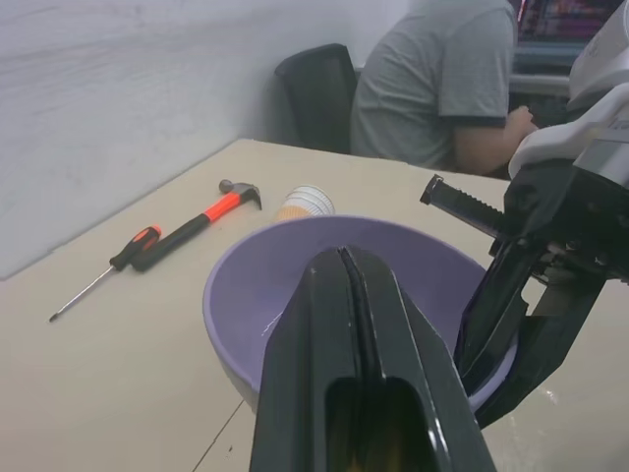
Let me know the depth of the screwdriver located at 103,275. Use mm.

495 mm

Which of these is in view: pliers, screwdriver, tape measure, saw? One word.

Screwdriver

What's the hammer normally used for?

It's used for driving in nails.

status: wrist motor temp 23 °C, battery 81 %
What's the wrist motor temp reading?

The wrist motor temp is 23 °C.

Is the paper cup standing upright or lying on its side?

It's lying on its side.

